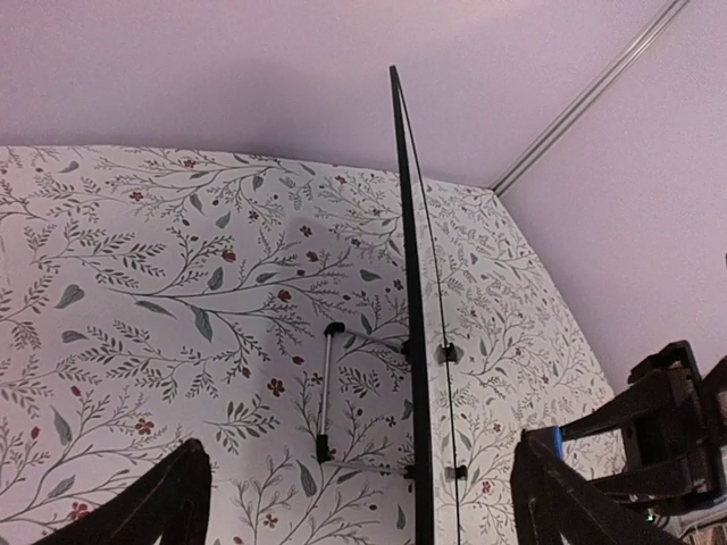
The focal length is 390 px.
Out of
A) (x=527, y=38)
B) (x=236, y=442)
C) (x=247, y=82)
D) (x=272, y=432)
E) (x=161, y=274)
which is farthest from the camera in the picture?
(x=527, y=38)

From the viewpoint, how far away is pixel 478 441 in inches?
16.99

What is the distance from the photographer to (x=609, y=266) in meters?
0.75

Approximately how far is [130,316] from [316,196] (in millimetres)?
311

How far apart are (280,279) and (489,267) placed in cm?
41.8

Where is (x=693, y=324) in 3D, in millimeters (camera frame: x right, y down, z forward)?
(695, 119, 593)

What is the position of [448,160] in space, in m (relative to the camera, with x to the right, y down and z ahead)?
(0.184, -0.222, 0.772)

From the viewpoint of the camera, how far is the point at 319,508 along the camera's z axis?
0.29 meters

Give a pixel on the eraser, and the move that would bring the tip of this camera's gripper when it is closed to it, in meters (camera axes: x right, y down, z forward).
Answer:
(556, 436), offset (0.095, 0.031, 0.066)

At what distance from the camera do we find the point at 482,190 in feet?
2.90

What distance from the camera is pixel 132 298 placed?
1.029ft

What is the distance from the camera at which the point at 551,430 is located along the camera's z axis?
6.43 inches

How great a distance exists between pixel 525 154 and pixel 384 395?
74.2cm

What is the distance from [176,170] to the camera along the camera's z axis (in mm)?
428

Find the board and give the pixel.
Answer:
(411, 285)

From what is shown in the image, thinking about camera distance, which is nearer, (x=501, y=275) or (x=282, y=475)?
(x=282, y=475)

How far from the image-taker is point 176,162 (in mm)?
434

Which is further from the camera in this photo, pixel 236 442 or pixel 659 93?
pixel 659 93

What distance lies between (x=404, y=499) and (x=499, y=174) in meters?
0.81
